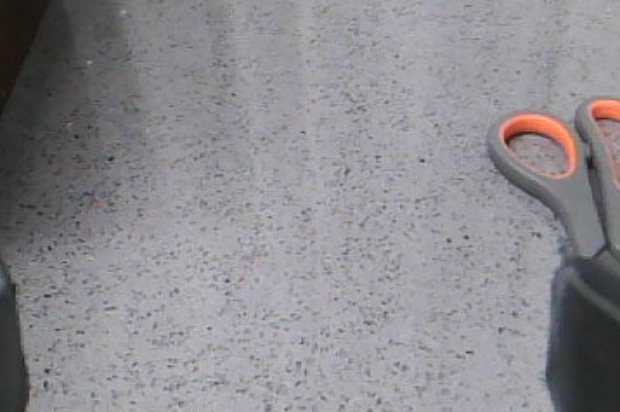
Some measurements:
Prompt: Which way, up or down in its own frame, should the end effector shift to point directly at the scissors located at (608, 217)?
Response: Move down.

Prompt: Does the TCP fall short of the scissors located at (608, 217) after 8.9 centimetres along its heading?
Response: Yes

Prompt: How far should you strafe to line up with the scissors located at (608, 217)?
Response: About 0.132 metres right.

